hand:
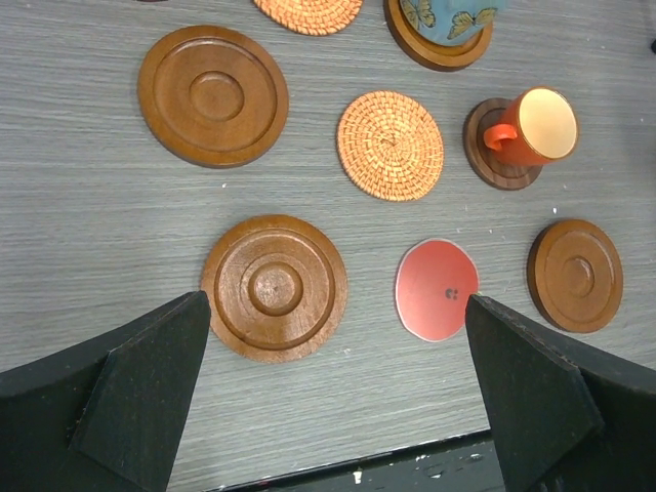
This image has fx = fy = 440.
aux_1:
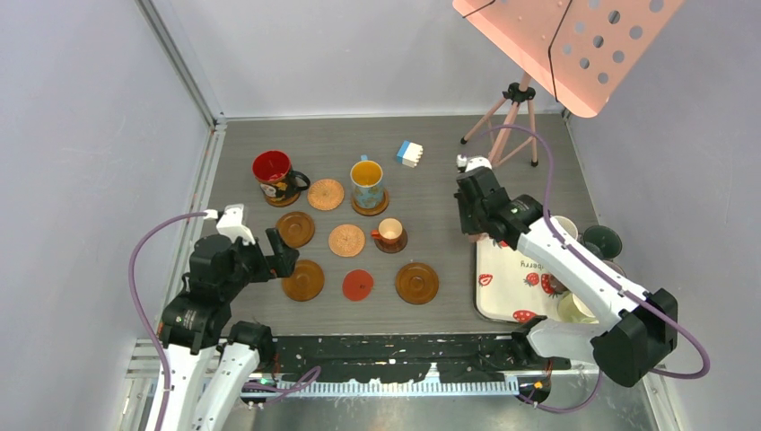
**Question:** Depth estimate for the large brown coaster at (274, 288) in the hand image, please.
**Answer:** 13.0 inches.

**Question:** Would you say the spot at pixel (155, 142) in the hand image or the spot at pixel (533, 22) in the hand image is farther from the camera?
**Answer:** The spot at pixel (533, 22) in the hand image.

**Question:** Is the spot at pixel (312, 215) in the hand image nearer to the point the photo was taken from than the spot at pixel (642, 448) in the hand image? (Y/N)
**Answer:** N.

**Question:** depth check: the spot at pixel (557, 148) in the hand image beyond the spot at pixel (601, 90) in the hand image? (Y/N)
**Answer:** N.

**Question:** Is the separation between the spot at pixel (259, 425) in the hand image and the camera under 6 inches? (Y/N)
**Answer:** N.

